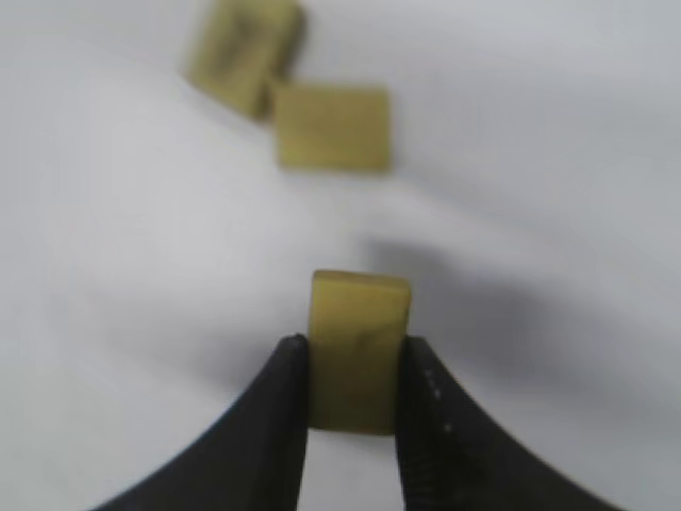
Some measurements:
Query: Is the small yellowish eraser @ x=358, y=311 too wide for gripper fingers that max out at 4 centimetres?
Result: no
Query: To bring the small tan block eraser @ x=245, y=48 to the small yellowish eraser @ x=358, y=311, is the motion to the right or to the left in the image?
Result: right
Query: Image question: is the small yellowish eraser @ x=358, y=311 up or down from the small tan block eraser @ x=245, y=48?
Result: down
